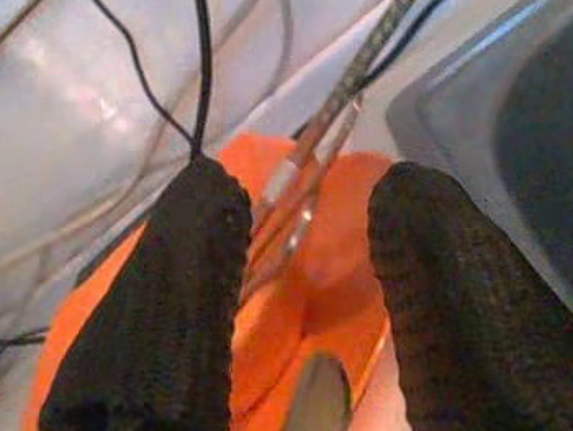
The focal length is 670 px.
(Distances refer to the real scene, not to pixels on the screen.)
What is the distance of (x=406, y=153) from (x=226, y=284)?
296 mm

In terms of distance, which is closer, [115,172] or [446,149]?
[446,149]

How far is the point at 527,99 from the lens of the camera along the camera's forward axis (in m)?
0.351

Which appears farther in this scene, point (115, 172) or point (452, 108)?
point (115, 172)

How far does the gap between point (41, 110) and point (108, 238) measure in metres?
0.112

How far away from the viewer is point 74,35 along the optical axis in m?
0.457

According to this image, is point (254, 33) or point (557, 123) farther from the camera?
point (254, 33)

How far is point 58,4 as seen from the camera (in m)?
0.446

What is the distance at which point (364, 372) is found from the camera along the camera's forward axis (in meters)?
0.257

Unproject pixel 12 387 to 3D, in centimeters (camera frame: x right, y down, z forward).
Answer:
(-22.6, 14.1, 54.9)

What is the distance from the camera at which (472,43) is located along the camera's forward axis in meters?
0.394

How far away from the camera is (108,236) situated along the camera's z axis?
20.47 inches

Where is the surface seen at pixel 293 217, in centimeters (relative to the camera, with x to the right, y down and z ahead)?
(0.3, 0.1, 29.5)

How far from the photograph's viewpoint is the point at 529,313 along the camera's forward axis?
6.9 centimetres

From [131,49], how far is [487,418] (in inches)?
17.04

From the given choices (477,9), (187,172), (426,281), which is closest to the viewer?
(426,281)

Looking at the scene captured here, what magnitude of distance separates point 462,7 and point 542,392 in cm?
41.6

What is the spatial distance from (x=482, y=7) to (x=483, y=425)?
1.314ft

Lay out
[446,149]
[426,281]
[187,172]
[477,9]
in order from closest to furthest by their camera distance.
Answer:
[426,281]
[187,172]
[446,149]
[477,9]

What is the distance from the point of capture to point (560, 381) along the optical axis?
6.3cm

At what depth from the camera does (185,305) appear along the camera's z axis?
0.072 m

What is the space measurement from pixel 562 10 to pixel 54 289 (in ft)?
1.411

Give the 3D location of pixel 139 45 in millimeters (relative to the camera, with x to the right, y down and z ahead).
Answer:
(-105, -120, 460)
